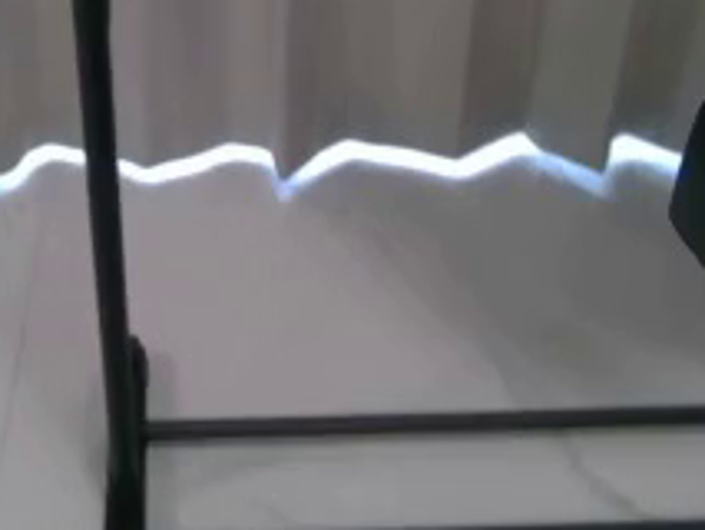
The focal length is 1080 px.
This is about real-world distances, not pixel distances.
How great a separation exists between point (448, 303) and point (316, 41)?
402 mm

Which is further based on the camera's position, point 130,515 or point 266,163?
point 266,163

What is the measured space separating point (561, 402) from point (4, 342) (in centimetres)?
59.8

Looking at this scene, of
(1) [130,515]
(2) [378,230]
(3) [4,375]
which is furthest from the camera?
(2) [378,230]

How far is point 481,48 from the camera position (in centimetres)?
149.7

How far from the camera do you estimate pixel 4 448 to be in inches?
40.53

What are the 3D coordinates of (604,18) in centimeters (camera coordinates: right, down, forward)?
(33.0, -33.1, 147.2)

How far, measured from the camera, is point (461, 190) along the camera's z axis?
58.69 inches

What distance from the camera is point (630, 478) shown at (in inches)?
43.46

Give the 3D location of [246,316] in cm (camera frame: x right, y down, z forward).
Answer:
(-12.5, 5.8, 124.6)

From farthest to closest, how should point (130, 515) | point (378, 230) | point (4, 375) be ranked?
point (378, 230), point (4, 375), point (130, 515)

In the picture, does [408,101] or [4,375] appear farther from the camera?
[408,101]

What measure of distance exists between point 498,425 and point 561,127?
22.64 inches

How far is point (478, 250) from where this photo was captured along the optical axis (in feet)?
4.56

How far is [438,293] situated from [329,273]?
0.432ft

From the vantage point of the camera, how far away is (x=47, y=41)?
1374 millimetres

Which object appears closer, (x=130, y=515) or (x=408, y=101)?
(x=130, y=515)

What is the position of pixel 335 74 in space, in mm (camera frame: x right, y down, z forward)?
(-25, -263, 1479)

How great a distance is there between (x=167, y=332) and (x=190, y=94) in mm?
396

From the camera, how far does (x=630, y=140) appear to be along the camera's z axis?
160.3 cm

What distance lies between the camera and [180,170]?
1.47 metres

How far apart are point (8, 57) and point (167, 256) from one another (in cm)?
35.5

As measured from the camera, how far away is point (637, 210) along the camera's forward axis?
4.899ft
